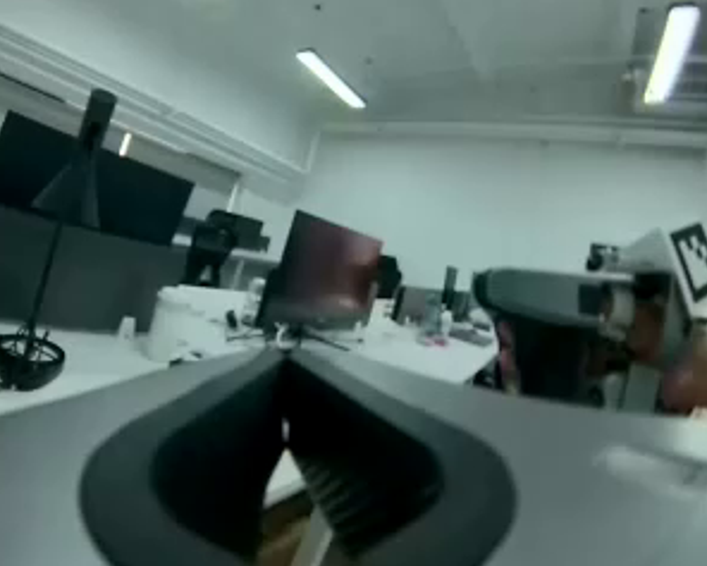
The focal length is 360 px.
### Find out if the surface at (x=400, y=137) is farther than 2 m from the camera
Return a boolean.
True

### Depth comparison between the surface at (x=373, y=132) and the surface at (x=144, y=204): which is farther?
The surface at (x=373, y=132).

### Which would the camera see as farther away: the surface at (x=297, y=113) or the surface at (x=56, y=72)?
The surface at (x=297, y=113).

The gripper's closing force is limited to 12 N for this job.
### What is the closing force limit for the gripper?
The closing force limit is 12 N.

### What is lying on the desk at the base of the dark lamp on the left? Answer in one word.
Headphones

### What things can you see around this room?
I can see desks, monitors, a black lamp, headphones, a white tub, ceiling lights and a dark gripper in front.

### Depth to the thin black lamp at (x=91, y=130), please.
~0.44 m.

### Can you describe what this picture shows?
It shows a tilted, slightly blurry view of a white-walled office with desks and screens, seen past a dark gripper, with part of another device on the right.

